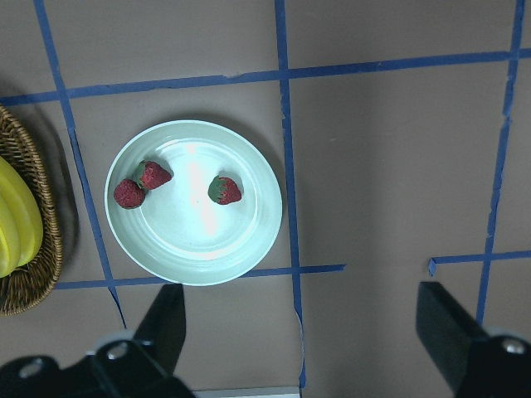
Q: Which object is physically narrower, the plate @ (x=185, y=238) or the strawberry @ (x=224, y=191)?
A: strawberry
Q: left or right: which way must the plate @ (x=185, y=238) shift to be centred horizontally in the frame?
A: right
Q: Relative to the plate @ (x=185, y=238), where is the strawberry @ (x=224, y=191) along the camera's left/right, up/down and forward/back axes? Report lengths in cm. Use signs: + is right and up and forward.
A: (5.3, 5.6, -4.8)
